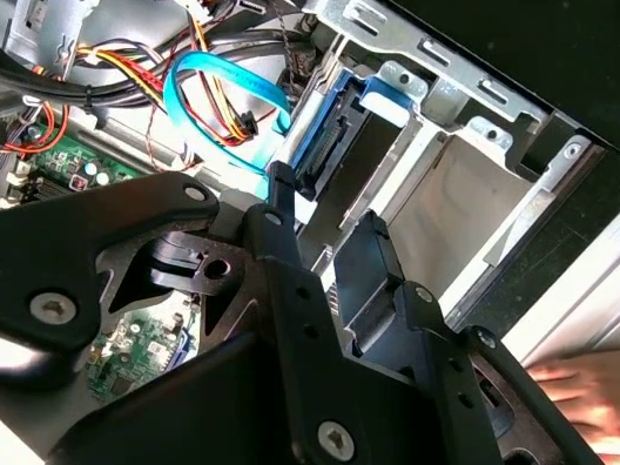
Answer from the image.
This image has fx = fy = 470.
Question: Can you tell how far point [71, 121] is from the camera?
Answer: About 30.7 cm

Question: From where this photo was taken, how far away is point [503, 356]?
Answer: About 11.6 cm

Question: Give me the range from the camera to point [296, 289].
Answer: About 9.2 cm

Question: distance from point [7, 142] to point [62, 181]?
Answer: About 5.0 cm

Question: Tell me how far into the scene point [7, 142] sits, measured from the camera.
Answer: About 26.9 cm

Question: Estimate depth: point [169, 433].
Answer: About 6.0 cm

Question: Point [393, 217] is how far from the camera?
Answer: About 33.9 cm

